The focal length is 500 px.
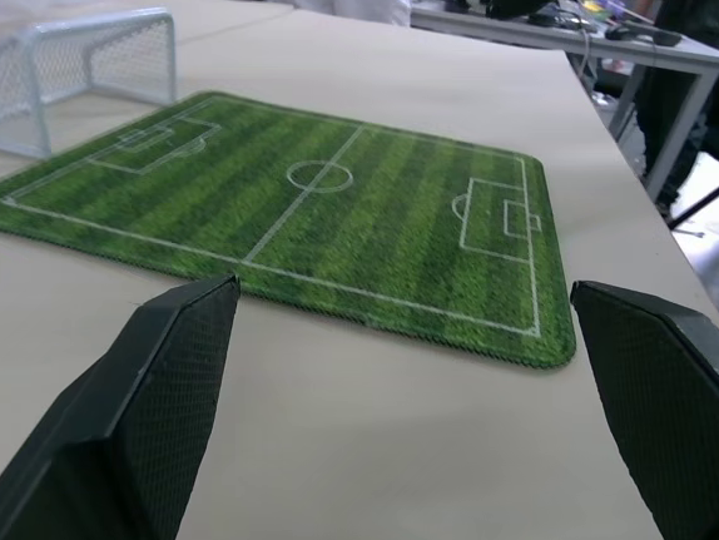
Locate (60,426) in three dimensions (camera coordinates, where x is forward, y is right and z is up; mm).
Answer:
(58, -35, -18)

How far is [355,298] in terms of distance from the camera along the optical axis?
168mm

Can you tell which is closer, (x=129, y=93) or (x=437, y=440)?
(x=437, y=440)

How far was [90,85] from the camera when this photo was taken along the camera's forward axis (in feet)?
1.072

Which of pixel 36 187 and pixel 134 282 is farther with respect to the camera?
pixel 36 187

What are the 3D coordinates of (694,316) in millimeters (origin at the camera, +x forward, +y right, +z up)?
(74, 52, -7)

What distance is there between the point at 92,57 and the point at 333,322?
27.4 centimetres

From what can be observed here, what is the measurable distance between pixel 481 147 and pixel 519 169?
3.5 cm

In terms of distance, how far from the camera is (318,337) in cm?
15.4

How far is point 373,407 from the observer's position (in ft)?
0.438

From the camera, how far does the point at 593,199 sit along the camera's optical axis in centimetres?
26.2

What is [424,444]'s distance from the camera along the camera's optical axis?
12.5 centimetres

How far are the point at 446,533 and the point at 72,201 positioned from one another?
0.610ft

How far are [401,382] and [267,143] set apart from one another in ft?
0.596

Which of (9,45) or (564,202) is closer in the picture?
(9,45)

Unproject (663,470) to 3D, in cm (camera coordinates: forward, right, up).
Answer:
(7.1, 4.5, -3.0)

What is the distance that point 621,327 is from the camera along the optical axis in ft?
0.275

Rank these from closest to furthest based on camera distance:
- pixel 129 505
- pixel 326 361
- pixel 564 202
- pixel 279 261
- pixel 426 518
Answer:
pixel 129 505
pixel 426 518
pixel 326 361
pixel 279 261
pixel 564 202

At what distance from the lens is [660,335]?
7.2 centimetres

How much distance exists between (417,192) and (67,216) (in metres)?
0.153

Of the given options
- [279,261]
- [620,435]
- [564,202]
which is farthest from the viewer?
[564,202]

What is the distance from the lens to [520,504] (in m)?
0.113

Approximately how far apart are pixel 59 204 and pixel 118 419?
0.173 meters
